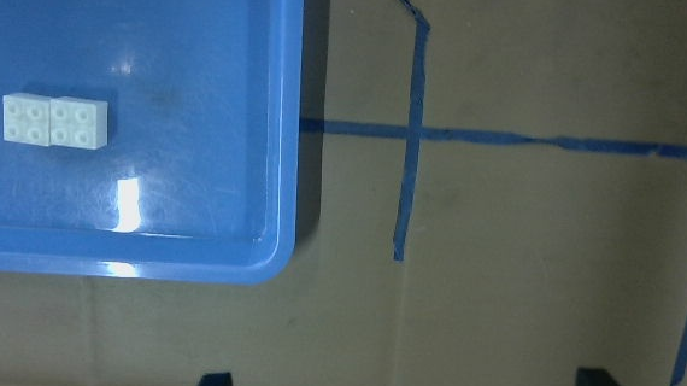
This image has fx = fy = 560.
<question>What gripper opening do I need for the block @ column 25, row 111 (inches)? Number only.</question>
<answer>1.3</answer>
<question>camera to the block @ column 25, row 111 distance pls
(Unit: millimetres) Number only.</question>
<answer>388</answer>
